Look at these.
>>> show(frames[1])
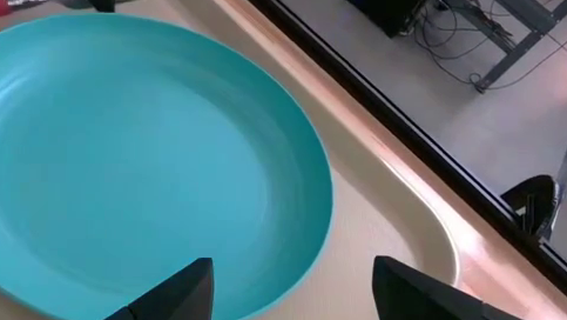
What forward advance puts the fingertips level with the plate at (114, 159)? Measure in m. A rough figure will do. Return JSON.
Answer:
{"estimate_m": 0.16}
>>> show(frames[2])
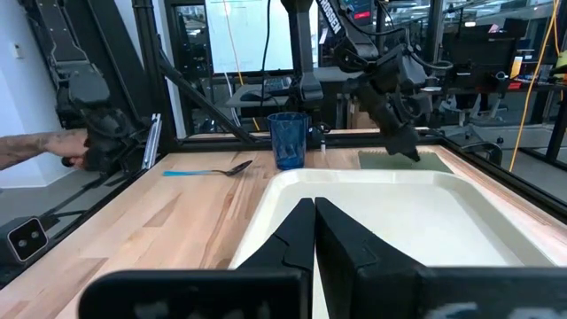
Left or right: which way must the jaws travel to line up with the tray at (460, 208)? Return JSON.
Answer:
{"estimate": "right"}
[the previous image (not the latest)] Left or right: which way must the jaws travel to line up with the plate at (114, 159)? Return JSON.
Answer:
{"estimate": "left"}
